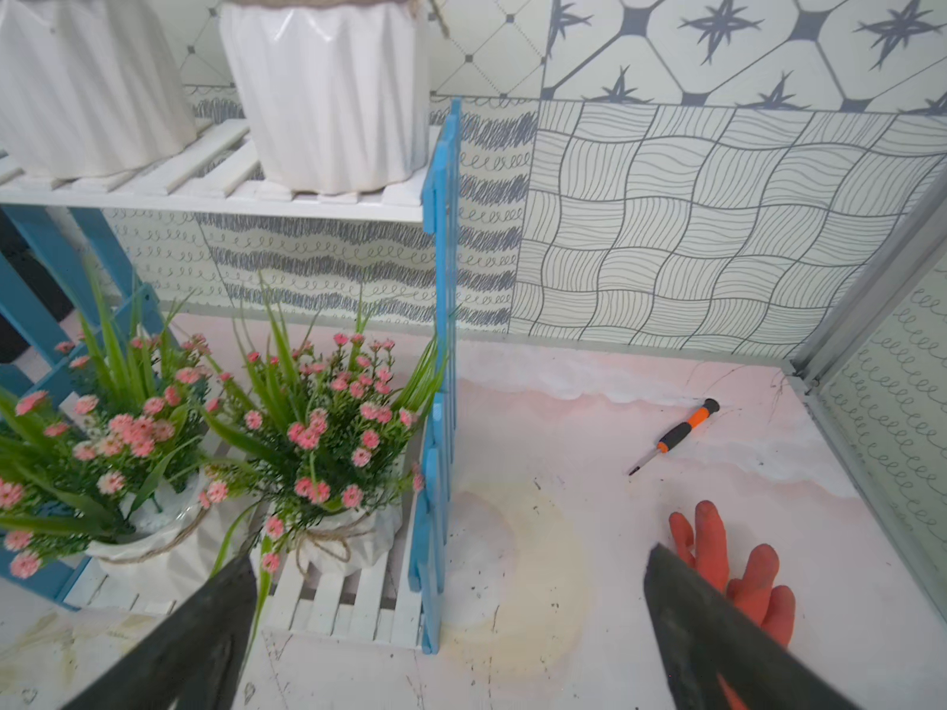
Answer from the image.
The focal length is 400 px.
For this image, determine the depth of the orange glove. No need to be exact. 29 cm
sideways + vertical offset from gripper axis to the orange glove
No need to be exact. right 23 cm, then down 20 cm
